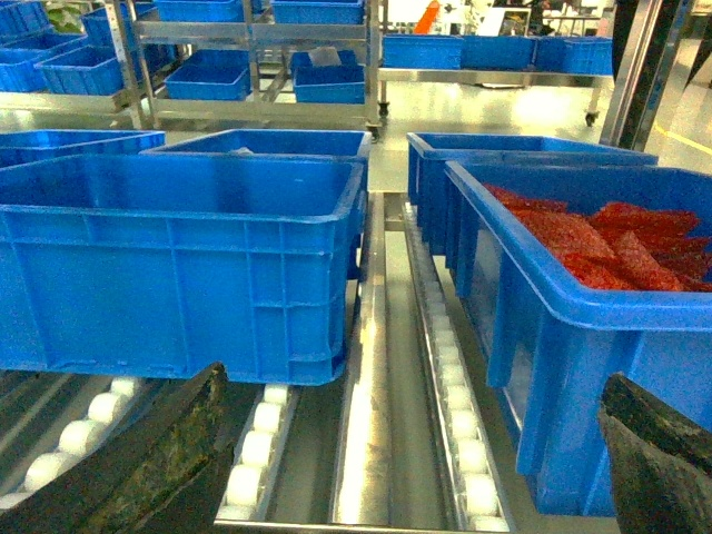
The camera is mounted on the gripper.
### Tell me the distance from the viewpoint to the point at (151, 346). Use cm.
41.2 cm

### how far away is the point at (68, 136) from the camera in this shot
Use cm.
113.7 cm

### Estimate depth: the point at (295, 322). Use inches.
15.5 in

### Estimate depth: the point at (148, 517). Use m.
0.068 m

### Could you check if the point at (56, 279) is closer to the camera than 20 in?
yep

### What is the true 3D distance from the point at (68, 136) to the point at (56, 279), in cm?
96.7 cm

